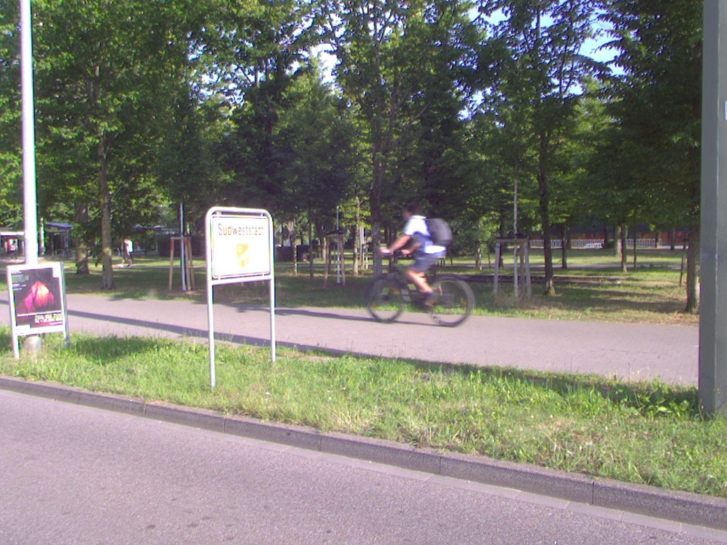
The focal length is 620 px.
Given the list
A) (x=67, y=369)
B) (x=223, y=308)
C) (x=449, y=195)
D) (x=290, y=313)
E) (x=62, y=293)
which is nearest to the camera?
(x=67, y=369)

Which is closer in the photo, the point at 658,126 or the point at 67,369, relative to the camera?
the point at 67,369

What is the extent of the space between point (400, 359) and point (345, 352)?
866 millimetres

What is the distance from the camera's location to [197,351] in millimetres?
7855

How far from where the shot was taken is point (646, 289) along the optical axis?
16163mm

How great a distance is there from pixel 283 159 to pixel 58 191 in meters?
8.12

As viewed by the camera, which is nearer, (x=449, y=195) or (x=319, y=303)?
(x=319, y=303)

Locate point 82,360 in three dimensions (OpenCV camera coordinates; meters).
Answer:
(-3.50, 1.05, 7.58)

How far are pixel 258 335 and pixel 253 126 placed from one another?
708 cm

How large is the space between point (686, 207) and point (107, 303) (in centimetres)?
1138

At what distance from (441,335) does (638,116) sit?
4.67 metres

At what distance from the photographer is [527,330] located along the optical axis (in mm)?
8873

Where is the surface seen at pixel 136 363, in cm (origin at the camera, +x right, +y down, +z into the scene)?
(-271, 104, 728)

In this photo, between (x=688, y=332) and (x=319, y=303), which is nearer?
(x=688, y=332)

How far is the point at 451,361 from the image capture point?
23.2 ft

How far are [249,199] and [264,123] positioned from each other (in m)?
1.93

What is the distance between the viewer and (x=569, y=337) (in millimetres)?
8275

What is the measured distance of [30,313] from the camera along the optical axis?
8078 mm

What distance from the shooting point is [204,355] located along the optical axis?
24.5ft

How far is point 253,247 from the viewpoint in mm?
6564

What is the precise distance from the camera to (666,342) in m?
7.78

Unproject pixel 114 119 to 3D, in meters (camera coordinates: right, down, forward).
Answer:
(-6.88, -4.05, 16.70)

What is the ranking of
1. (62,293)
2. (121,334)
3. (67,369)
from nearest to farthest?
(67,369) → (62,293) → (121,334)
